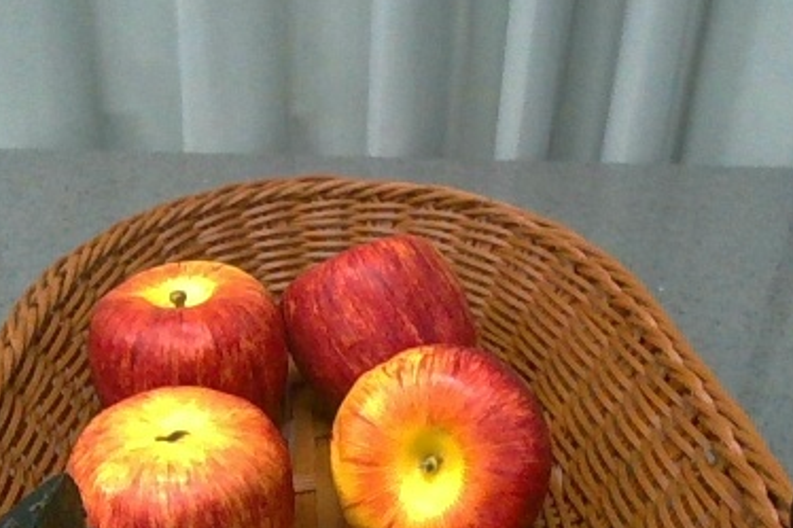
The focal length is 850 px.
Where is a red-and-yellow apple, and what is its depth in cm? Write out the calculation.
Location: (185, 323)
Edges: (91, 326), (285, 343)
Span in pixels = sqrt((285 - 91)**2 + (343 - 326)**2) = 195 px
Real span ~ 6.8 cm
Distance = focal length * real span / span in pixels = 850 * 6.8 / 195 = 29.6 cm
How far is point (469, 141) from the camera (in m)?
0.67
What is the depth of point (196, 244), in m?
0.40
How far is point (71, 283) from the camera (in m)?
0.34
